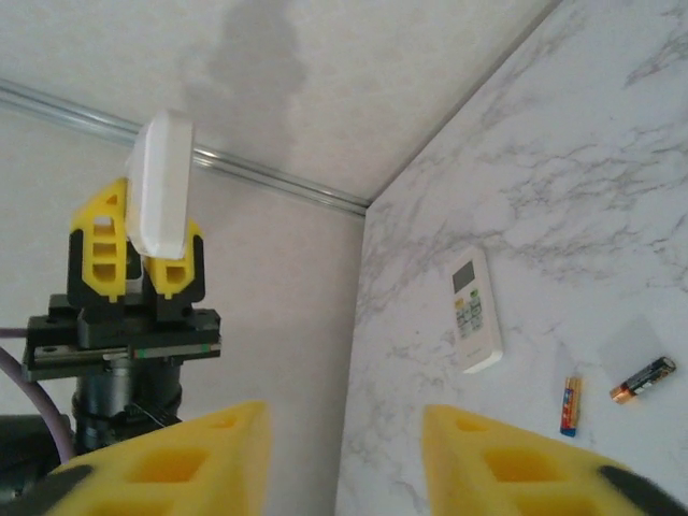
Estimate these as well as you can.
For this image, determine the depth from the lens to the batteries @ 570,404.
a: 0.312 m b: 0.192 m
a
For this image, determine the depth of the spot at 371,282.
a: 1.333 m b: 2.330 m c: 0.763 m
c
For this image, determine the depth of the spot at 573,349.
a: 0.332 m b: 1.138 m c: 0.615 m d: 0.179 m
a
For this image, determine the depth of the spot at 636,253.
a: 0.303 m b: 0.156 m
a
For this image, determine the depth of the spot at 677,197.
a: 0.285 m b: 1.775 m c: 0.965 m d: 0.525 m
a
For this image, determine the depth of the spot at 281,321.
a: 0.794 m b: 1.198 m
a
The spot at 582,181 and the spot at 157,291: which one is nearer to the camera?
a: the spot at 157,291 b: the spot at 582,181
a
